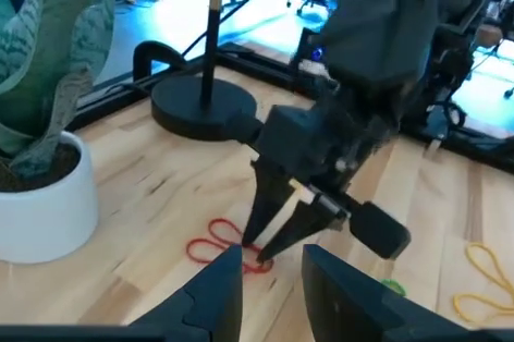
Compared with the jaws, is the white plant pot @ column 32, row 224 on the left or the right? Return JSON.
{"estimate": "left"}
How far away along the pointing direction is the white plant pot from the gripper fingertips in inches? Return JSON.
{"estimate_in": 5.7}
